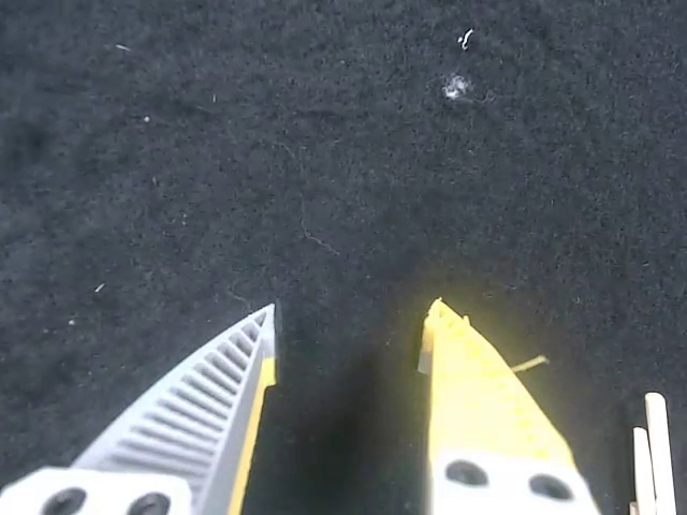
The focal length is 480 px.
(1) Camera-to-point (644, 60) range?
Solution: About 7 in
(2) Using depth, how far is point (34, 261) from point (332, 122)?
Solution: About 4 in
(3) please estimate depth for point (34, 261)
Solution: About 5 in
(4) If I'm looking through this camera, how far away is point (332, 122)?
Solution: About 6 in
